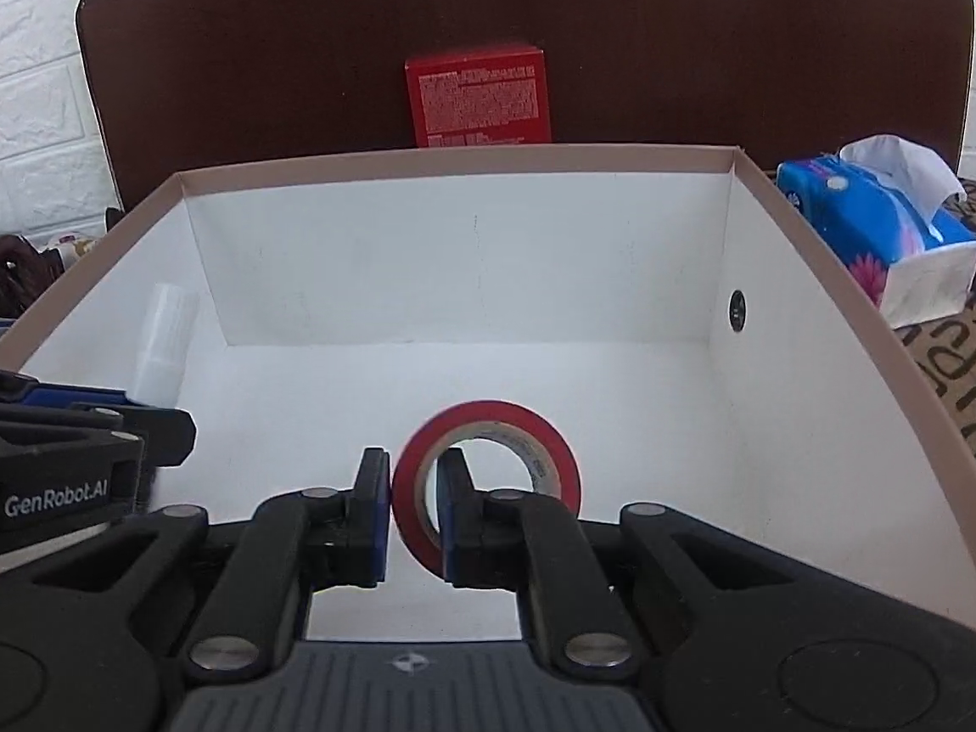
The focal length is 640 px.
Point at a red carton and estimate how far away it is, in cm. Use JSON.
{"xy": [488, 97], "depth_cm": 38.3}
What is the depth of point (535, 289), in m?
0.30
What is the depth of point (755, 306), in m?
0.23
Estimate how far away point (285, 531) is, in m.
0.08
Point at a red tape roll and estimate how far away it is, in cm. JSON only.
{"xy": [502, 422], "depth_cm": 12.2}
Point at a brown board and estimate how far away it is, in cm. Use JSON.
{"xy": [771, 42], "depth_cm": 39.4}
